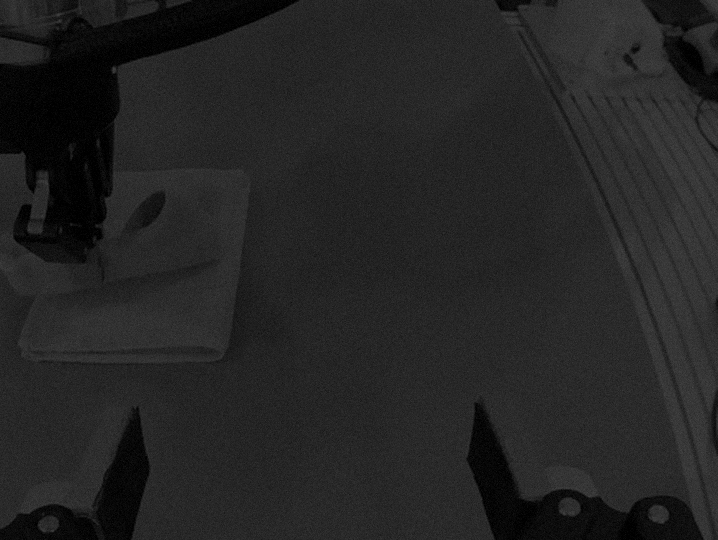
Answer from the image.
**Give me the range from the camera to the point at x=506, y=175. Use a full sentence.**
The distance from the camera to the point at x=506, y=175 is 52.9 centimetres.

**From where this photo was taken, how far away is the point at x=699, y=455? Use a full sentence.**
Measured from the camera, the point at x=699, y=455 is 51.5 centimetres away.

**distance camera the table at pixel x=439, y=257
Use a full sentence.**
From the look of it, the table at pixel x=439, y=257 is 47.4 centimetres from the camera.

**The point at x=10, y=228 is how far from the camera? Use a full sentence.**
Relative to the camera, the point at x=10, y=228 sits at a depth of 48.2 centimetres.

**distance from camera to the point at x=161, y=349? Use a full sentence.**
From the viewpoint of this photo, the point at x=161, y=349 is 41.9 centimetres away.

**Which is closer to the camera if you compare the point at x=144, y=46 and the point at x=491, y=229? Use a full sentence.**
For the point at x=144, y=46 versus the point at x=491, y=229, closer to the camera is the point at x=144, y=46.

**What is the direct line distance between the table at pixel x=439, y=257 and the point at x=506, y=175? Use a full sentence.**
The straight-line distance between the table at pixel x=439, y=257 and the point at x=506, y=175 is 11.7 centimetres.

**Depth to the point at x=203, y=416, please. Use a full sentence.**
The distance from the camera to the point at x=203, y=416 comes out to 39.0 centimetres.

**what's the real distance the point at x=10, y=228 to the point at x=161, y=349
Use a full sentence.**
Taking depth into account, the point at x=10, y=228 and the point at x=161, y=349 are 20.9 centimetres apart.

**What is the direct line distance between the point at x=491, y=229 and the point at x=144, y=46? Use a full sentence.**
distance from the point at x=491, y=229 to the point at x=144, y=46 is roughly 33.4 centimetres

